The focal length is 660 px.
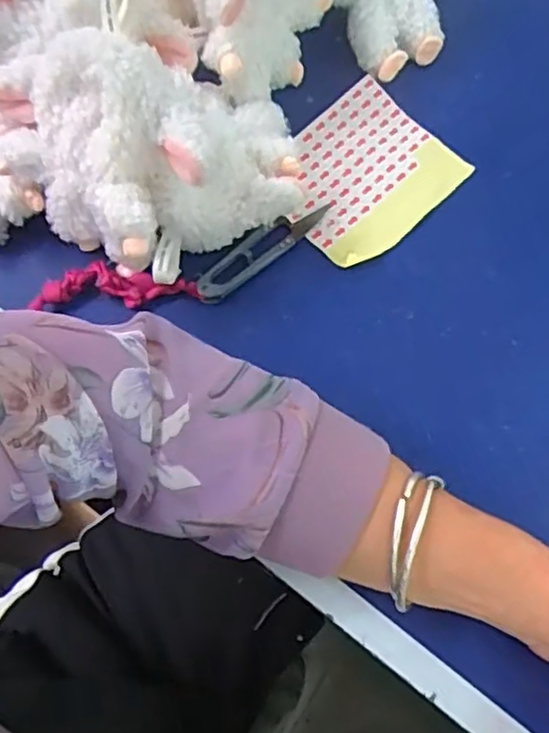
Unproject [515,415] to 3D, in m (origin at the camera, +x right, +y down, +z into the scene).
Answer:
(0.144, 0.029, 0.393)

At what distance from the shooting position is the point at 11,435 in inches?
10.12

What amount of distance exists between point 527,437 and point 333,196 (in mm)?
197

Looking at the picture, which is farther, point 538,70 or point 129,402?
point 538,70

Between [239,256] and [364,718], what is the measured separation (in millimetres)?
865

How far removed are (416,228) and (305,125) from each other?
0.107m

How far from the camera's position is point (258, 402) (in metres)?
0.314

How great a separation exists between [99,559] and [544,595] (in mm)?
347

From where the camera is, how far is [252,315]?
1.339ft

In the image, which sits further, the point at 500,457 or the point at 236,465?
the point at 500,457

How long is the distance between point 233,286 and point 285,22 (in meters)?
0.180

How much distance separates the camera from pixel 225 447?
308mm

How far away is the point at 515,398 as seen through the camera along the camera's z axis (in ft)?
1.300

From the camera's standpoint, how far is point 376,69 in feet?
1.517

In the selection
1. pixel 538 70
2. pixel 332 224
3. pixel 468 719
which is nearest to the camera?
pixel 468 719

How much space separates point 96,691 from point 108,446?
0.217 metres

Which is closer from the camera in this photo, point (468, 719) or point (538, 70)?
point (468, 719)

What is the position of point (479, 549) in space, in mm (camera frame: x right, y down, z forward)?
(96, 86, 308)

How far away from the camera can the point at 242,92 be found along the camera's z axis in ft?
1.394

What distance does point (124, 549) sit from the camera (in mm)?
532

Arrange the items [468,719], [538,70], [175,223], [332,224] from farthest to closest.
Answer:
[538,70], [332,224], [175,223], [468,719]

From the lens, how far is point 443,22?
0.477 meters

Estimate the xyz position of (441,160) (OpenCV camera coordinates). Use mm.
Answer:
(114, -140, 452)
